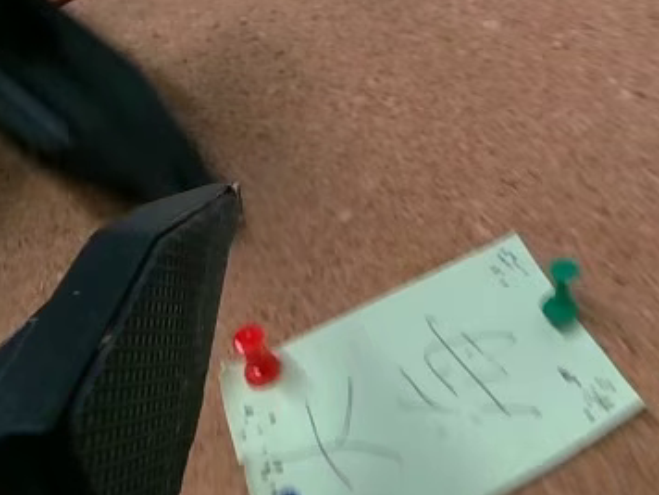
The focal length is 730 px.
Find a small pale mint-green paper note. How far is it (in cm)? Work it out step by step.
Position in the image: (430, 408)
Opposite edges: (250, 489), (586, 334)
Apparent size = √((586 - 250)² + (489 - 334)²) = 370 px
True size ≈ 7.4 cm
Distance = focal length × true size / apparent size = 730 × 7.4 / 370 = 14.6 cm
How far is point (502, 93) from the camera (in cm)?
21.1
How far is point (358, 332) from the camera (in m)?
0.161
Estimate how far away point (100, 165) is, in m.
0.167
